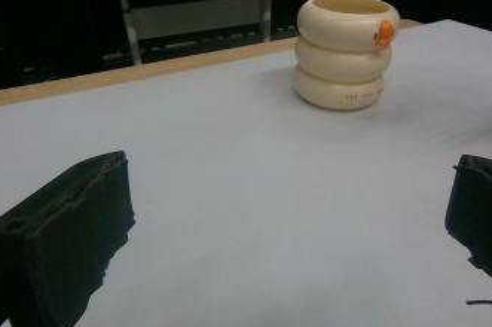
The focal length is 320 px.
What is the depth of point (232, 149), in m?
0.29
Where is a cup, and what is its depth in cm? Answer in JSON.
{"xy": [350, 24], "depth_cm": 29.4}
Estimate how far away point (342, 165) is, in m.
0.28
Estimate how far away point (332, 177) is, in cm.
26.7
